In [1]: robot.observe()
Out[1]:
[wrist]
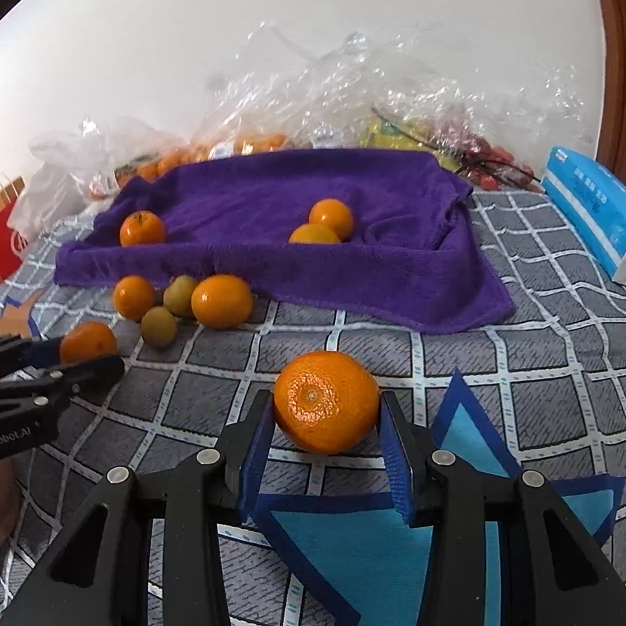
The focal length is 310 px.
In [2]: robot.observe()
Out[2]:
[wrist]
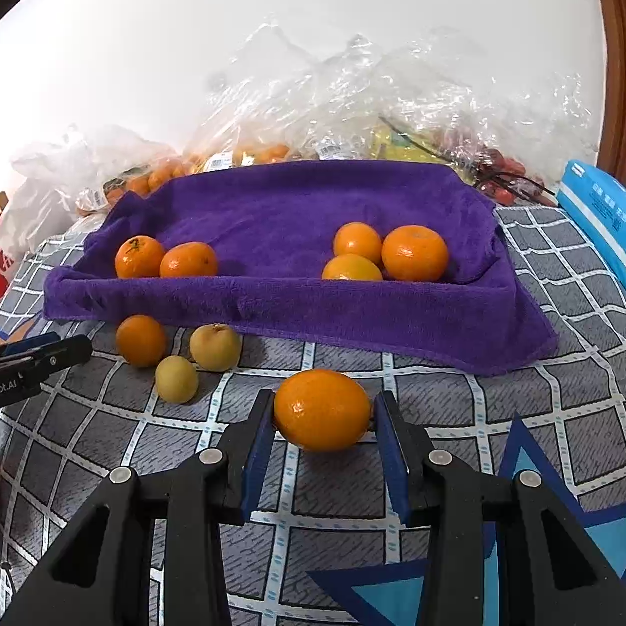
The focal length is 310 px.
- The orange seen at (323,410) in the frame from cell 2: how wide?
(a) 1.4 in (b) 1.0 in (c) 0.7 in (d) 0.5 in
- a
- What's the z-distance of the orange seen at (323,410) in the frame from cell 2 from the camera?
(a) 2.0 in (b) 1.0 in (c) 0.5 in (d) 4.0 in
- d
